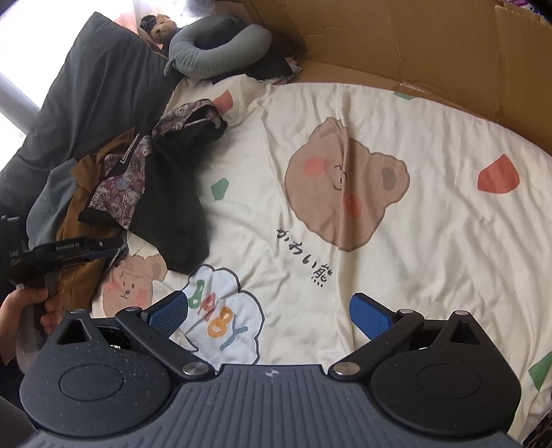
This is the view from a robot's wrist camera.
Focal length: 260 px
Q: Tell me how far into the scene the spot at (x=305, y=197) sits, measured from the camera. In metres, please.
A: Around 0.360m.
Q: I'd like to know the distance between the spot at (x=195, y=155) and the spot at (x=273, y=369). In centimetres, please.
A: Around 53.3cm.
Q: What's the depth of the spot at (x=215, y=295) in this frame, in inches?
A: Around 13.9in.
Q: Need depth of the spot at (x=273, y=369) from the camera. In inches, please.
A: Around 2.3in.
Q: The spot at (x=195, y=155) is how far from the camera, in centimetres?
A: Around 52.0cm.
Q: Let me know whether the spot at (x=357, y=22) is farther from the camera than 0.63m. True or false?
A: False.
